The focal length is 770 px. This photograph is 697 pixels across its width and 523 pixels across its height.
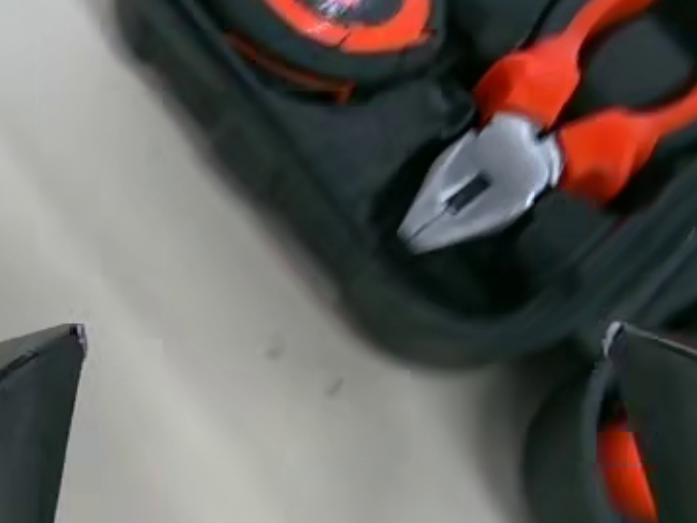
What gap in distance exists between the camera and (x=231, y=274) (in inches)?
6.63

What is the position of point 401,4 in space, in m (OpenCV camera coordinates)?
(0.012, -0.061, 0.187)

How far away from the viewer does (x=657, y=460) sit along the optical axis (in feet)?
0.304

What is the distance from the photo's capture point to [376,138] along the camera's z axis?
16.7cm

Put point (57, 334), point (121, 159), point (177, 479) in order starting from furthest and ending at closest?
point (121, 159)
point (177, 479)
point (57, 334)

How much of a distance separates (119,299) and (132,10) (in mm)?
65

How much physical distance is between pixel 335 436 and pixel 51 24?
0.119 m

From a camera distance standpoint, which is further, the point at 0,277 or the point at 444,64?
the point at 444,64

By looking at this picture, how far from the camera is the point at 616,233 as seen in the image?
180mm

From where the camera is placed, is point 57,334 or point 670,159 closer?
point 57,334

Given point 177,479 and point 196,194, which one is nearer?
point 177,479

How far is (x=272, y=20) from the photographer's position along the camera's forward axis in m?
0.172

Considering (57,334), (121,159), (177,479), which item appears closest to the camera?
(57,334)

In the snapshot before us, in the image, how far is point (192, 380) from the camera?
0.153 m

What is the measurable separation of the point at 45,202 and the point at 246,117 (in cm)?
4.7

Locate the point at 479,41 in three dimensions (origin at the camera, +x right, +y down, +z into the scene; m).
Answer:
(0.032, -0.054, 0.196)

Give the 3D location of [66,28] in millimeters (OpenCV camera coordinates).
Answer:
(-68, -57, 183)

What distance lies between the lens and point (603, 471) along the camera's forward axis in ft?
0.493

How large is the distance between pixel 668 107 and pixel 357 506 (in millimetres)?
131

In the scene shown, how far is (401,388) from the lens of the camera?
0.169m

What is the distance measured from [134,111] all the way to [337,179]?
0.183 ft

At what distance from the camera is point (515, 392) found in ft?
0.582

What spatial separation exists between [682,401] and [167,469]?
3.70 inches
